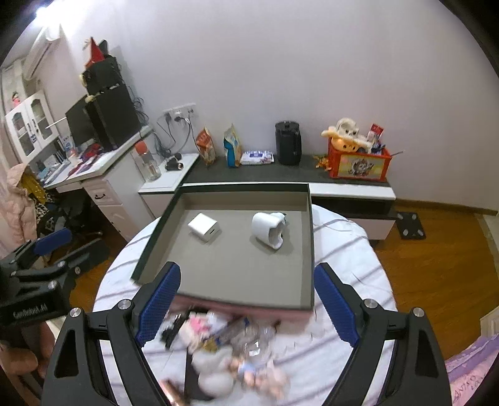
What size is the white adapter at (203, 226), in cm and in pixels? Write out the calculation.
Actual size ≈ 4.4 cm
Opposite edges: (196, 234), (212, 218)
Size in pixels = sqrt((212 - 196)^2 + (234 - 218)^2) = 23 px
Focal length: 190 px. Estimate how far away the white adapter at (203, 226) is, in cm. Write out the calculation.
Distance = focal length * actual size / size in pixels = 190 * 4.4 / 23 = 36.3 cm
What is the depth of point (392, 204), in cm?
81.6
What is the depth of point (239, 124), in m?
1.073
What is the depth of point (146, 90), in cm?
95.7
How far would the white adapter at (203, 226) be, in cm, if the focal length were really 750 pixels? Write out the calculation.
Distance = focal length * actual size / size in pixels = 750 * 4.4 / 23 = 143.5 cm
